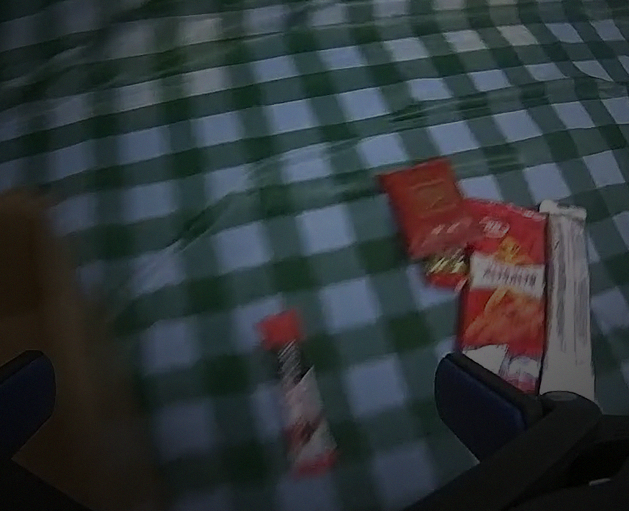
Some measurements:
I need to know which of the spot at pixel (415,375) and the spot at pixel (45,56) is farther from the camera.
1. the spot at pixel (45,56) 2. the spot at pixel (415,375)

1

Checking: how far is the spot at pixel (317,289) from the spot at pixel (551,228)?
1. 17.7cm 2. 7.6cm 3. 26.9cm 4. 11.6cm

1

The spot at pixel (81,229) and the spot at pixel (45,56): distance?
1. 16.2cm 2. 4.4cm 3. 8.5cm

1

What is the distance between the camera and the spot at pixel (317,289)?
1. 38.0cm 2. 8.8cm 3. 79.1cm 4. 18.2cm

1

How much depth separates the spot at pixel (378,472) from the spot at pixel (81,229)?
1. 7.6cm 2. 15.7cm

1

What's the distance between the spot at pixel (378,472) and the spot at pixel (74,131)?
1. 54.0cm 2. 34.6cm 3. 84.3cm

2

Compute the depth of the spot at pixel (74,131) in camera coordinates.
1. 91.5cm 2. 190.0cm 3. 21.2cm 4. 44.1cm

4

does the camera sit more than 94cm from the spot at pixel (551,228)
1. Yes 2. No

2

